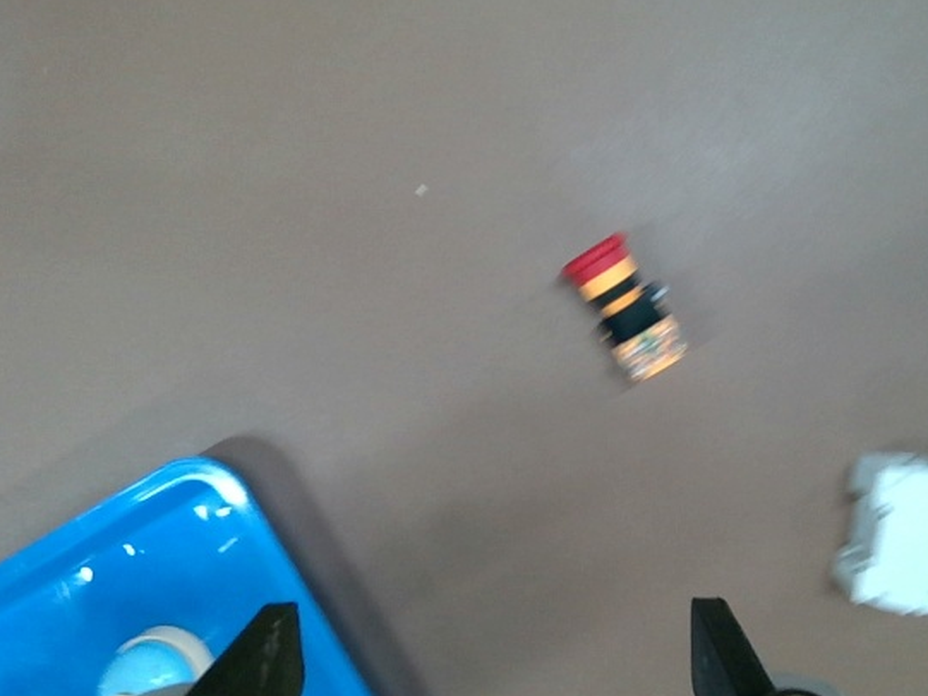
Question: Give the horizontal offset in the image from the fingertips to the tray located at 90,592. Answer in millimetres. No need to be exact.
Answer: Roughly 283 millimeters left for the tray located at 90,592.

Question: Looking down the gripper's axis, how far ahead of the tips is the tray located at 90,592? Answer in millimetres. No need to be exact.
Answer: Roughly 261 millimeters ahead of the tips.

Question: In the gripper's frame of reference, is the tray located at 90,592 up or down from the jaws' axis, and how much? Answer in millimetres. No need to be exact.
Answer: The TCP, moving up or down in the tool frame to center on the tray located at 90,592, needs to go 117 millimeters down.

